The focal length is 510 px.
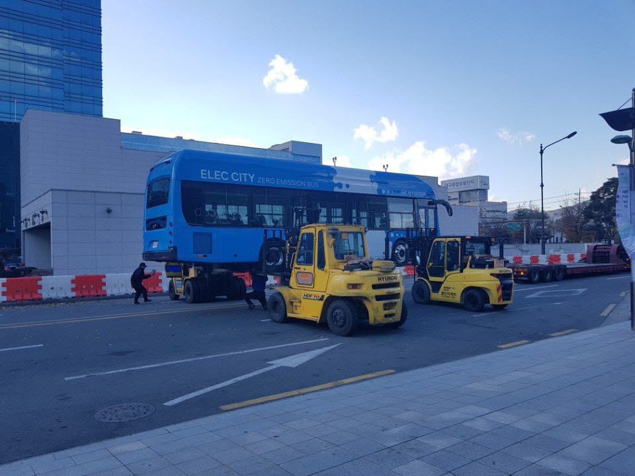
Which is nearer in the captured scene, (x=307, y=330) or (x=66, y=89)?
(x=307, y=330)

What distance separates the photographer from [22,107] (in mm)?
72625

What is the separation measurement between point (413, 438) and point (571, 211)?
7142 cm

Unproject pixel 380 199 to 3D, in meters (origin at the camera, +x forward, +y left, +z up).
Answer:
(20.08, -2.50, 1.53)

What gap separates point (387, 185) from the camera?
20.3 m

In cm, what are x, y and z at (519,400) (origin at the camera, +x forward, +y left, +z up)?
(604, -240, -194)

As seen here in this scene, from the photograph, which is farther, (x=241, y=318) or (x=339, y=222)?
(x=339, y=222)

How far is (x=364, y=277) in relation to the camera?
1123 cm

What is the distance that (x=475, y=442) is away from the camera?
15.6 feet

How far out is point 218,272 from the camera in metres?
17.3

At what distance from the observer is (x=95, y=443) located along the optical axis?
5109 mm

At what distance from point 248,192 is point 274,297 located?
469 cm

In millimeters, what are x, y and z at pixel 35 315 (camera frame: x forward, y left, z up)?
(14883, 8260, -2256)

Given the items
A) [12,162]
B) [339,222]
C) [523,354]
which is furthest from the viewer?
[12,162]

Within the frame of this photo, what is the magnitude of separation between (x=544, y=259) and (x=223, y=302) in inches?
902

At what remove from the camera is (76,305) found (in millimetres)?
17391

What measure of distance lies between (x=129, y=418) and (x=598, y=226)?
194ft

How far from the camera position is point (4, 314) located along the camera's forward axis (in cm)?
1531

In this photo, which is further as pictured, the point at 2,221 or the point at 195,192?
the point at 2,221

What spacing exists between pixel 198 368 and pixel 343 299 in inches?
160

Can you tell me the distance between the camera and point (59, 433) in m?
5.62

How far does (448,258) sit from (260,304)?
637 centimetres

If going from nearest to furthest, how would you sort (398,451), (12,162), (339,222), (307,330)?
1. (398,451)
2. (307,330)
3. (339,222)
4. (12,162)
